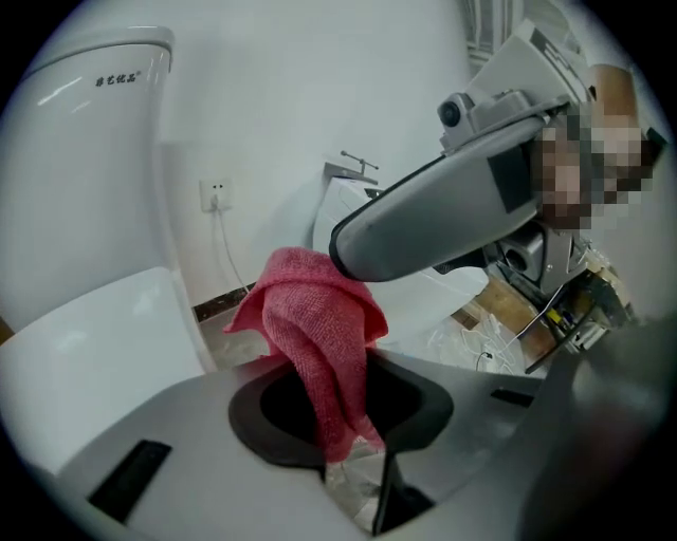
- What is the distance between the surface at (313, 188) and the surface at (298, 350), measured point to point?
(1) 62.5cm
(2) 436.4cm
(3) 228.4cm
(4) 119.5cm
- (1)
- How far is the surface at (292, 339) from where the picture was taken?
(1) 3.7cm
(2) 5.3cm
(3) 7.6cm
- (3)
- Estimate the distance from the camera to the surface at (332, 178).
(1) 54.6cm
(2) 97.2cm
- (1)
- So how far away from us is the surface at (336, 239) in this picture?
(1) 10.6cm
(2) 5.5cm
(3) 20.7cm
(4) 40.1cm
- (2)
